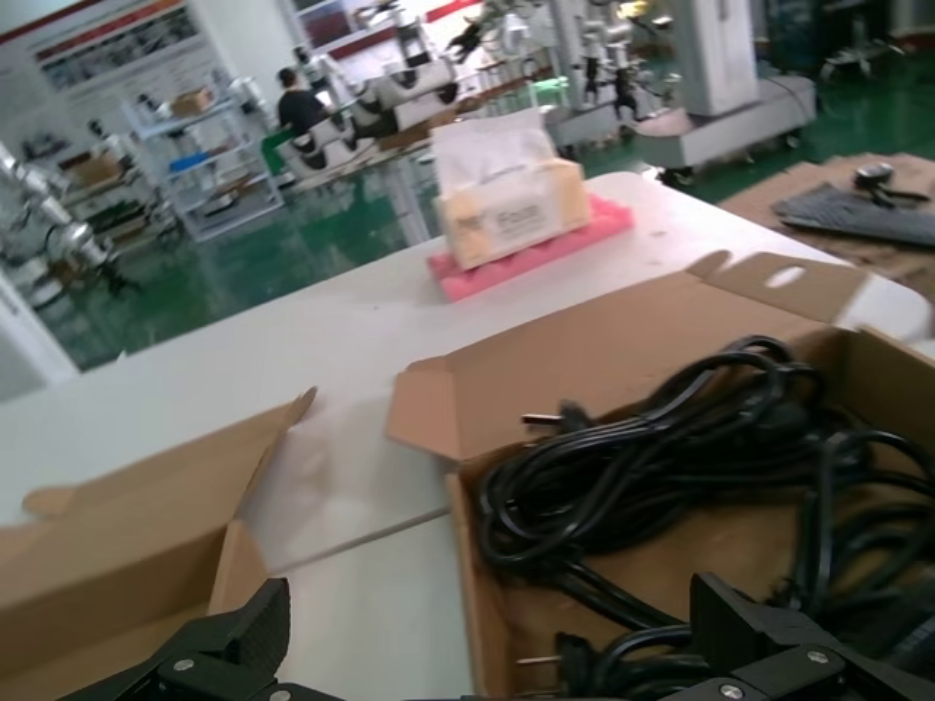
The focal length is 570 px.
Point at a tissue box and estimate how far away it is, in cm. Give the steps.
Position in the image: (528, 205)
Edge pixels: (447, 236), (583, 184)
Apparent size = √((583 − 447)² + (236 − 184)²) = 146 px
Actual size ≈ 15.9 cm
Distance = focal length × actual size ÷ apparent size = 570 × 15.9 ÷ 146 = 62.1 cm
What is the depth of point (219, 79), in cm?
486.8
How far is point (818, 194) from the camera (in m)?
1.373
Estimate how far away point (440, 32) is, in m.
4.830
